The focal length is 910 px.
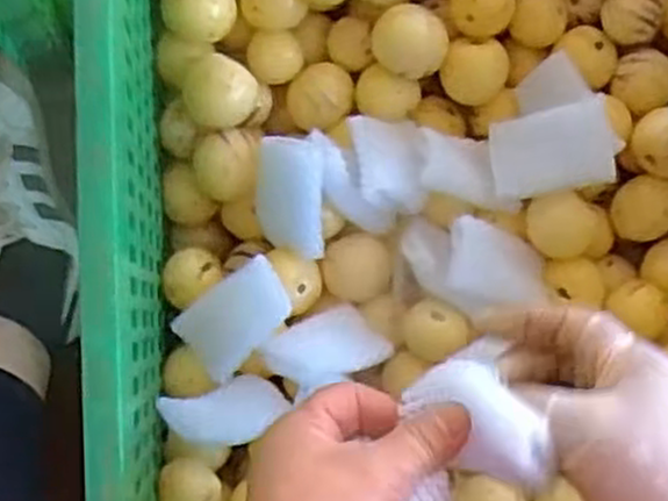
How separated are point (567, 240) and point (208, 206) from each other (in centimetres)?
23.2

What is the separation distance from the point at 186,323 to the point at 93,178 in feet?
0.606

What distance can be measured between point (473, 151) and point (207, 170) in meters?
0.165

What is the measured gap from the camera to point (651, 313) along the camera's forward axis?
1.877 ft

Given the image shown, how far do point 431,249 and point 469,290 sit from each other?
3.4 cm

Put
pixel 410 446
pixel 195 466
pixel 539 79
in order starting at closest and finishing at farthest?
pixel 410 446, pixel 195 466, pixel 539 79

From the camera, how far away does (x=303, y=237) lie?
0.555 metres

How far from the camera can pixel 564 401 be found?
0.370 m

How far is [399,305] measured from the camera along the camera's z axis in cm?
58.6

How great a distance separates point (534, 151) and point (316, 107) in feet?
0.457

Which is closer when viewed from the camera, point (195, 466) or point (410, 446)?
point (410, 446)

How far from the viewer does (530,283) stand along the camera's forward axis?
1.848 feet

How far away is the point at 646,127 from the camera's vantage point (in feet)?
1.843

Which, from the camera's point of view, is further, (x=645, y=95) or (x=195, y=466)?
(x=645, y=95)

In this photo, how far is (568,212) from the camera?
0.572m

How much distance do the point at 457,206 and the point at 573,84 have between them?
100 millimetres

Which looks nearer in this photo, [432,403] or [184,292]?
[432,403]

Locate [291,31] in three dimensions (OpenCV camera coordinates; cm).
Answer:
(-2.8, -13.9, 58.3)

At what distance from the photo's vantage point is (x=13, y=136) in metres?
0.571

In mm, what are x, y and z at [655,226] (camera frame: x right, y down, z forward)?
(201, -15, 577)

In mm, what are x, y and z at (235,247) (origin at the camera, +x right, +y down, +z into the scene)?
(-67, -2, 616)

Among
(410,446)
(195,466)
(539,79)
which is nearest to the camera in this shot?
(410,446)

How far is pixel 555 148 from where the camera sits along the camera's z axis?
0.545 metres
